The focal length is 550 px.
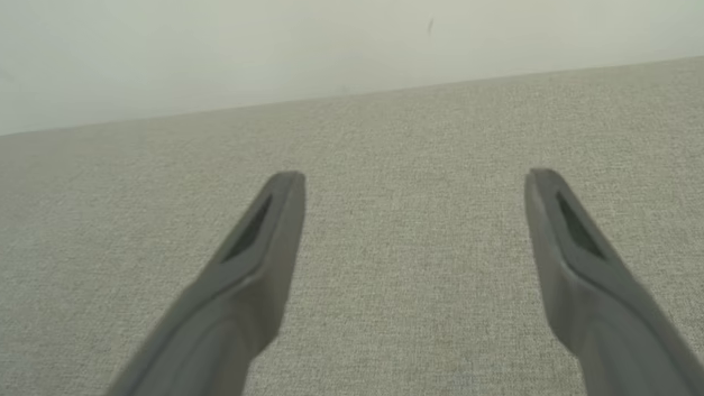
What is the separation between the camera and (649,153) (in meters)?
0.31

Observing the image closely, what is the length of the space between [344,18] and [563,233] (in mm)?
548

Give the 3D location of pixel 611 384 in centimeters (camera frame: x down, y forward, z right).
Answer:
(2.4, 6.9, 3.3)

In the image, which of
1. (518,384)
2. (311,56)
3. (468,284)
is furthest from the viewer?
(311,56)

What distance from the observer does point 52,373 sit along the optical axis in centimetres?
30.1

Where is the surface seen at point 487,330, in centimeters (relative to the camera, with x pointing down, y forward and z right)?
(5.8, 24.6, 6.0)

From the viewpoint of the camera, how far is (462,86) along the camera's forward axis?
44.5cm

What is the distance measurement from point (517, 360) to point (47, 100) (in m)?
0.73

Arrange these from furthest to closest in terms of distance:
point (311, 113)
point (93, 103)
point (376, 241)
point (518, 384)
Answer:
point (93, 103) > point (311, 113) > point (376, 241) > point (518, 384)

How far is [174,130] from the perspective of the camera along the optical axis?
0.50m

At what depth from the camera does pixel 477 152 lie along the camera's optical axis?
1.148ft

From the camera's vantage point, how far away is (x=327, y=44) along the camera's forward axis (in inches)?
24.36

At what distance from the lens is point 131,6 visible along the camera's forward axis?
25.58 inches

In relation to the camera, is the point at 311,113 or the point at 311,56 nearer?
the point at 311,113

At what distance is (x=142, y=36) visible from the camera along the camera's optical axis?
2.200 ft

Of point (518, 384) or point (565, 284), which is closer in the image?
point (565, 284)

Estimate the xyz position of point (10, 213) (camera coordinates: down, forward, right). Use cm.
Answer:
(1.0, 44.0, -24.7)

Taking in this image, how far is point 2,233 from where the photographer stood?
1.368 ft

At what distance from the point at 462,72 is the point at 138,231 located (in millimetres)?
378

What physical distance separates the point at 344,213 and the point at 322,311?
70mm

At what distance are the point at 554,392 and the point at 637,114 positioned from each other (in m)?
0.21

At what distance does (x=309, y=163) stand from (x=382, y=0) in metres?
0.27

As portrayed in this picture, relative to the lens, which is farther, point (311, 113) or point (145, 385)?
point (311, 113)
